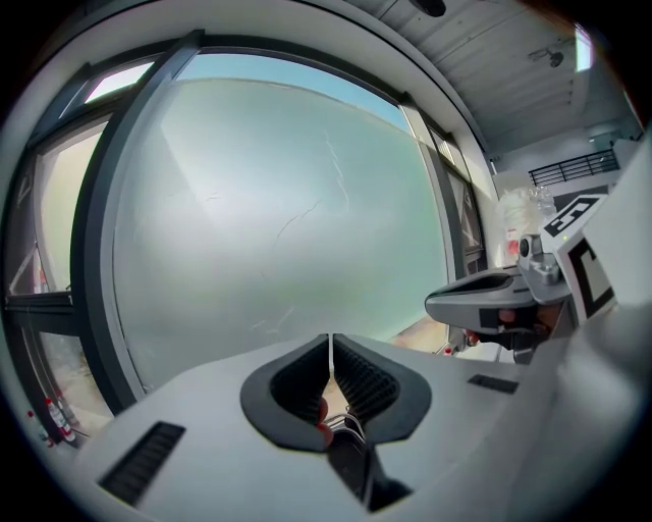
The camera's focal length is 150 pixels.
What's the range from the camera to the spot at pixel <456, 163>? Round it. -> 53 in.
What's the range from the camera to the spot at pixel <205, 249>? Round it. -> 14 in.
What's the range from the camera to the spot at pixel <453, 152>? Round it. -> 53 in.
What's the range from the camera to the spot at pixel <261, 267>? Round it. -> 16 in.
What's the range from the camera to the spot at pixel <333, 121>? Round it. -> 23 in.
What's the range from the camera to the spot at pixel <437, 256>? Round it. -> 34 in.
